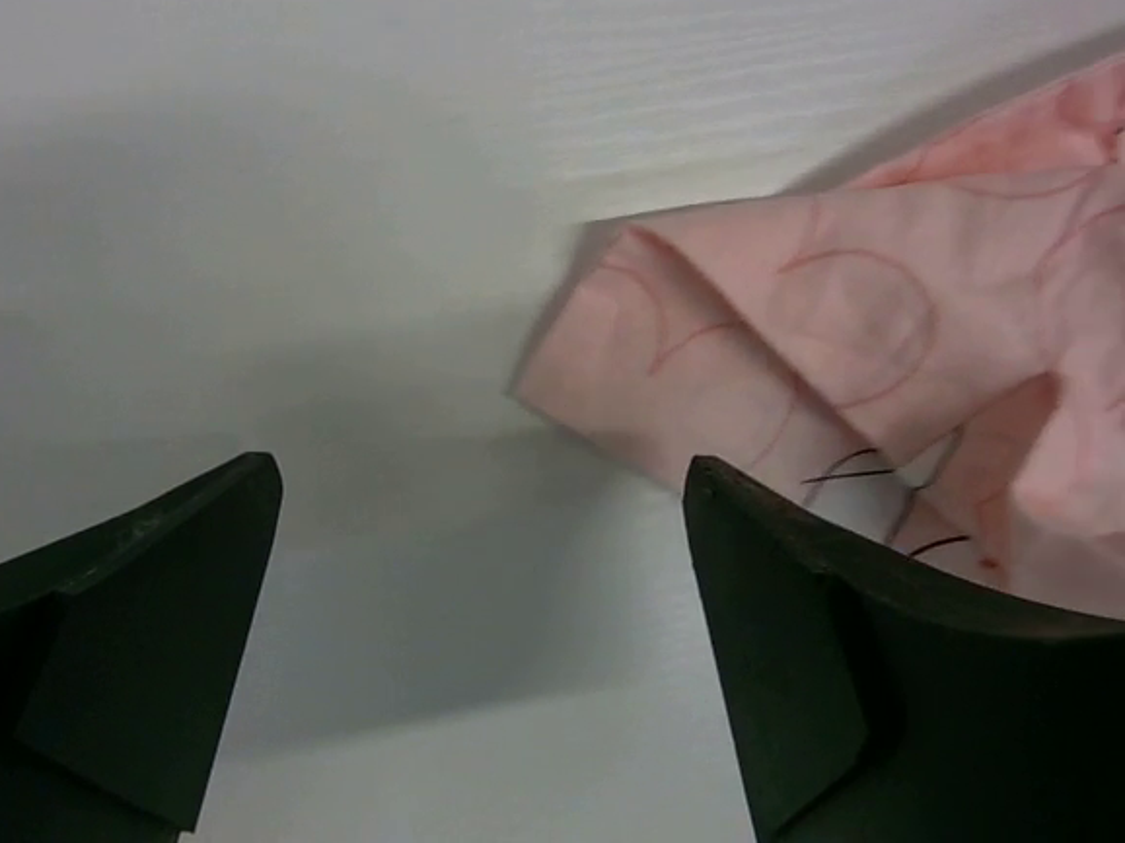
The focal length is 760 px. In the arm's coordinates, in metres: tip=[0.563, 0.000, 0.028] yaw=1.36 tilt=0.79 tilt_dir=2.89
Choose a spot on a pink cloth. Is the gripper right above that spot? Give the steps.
Pink cloth: at (923, 316)
Where the gripper would land: (477, 457)
Gap right in the picture ≈ 0.096 m
Gap up in the picture ≈ 0.030 m
Picture right, in the arm's axes = (cos(yaw), sin(yaw)) = (cos(1.36), sin(1.36)) = (0.209, 0.978)
Picture up, in the arm's axes = (-sin(yaw), cos(yaw)) = (-0.978, 0.209)
Move = gap right × picture right + gap up × picture up = 0.096 × (0.209, 0.978) + 0.030 × (-0.978, 0.209) = (-0.009, 0.100) m
Goal = tip + move = (0.563, 0.000) + (-0.009, 0.100) = (0.554, 0.100) m
Distance to move = √((-0.009)² + 0.100²) = 0.100 m
Lined up (within 0.02 m)? 0.100 ≥ 0.02, so no
